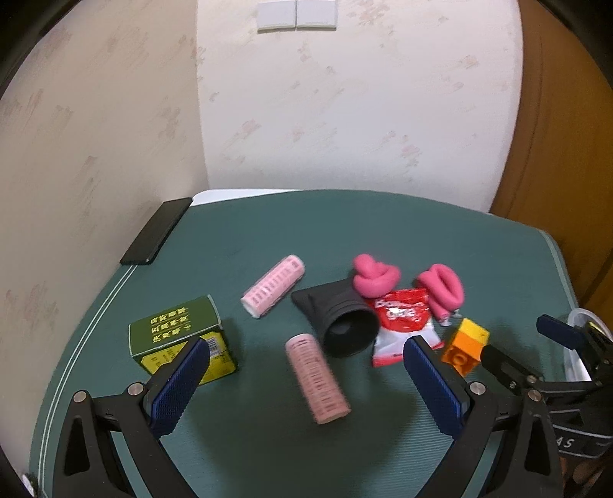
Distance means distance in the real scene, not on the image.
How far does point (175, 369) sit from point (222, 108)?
57.3 centimetres

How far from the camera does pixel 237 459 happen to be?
0.12 meters

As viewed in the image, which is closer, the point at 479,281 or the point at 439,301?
the point at 439,301

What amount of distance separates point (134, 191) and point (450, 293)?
0.47 metres

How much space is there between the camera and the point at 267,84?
15.76 inches

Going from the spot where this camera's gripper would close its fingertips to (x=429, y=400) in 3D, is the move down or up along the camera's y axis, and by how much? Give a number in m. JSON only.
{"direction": "down", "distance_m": 0.017}

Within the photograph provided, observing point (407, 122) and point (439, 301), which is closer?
point (439, 301)

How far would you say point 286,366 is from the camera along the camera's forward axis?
0.18 m

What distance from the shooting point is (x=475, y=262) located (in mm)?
251

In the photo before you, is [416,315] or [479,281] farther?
[479,281]

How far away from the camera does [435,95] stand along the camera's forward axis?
0.38 metres

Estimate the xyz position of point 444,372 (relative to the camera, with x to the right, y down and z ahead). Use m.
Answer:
(0.052, 0.039, 0.072)

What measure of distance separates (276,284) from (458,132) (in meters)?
0.57

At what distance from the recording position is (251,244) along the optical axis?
0.29 m

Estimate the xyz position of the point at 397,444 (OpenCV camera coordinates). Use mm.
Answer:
(67, 131, 131)

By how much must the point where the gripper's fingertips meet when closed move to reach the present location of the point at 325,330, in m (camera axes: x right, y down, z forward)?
(0.014, 0.011, 0.041)

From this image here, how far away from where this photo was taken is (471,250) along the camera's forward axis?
0.857ft

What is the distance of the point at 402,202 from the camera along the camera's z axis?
1.016 ft

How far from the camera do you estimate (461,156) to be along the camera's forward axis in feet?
1.52

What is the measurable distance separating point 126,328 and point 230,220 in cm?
20.3

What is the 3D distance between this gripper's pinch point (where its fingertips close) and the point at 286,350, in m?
0.06

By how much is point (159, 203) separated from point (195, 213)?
10.9cm

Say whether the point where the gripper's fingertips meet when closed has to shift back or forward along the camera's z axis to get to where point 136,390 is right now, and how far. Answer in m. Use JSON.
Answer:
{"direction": "back", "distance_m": 0.071}

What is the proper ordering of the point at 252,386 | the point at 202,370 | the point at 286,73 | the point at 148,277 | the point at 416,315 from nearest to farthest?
1. the point at 202,370
2. the point at 252,386
3. the point at 416,315
4. the point at 148,277
5. the point at 286,73

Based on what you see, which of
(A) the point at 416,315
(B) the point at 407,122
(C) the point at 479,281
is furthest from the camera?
(B) the point at 407,122

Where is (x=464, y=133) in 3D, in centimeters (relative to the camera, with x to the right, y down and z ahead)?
(39.4, -34.0, 42.0)

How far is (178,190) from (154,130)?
154 millimetres
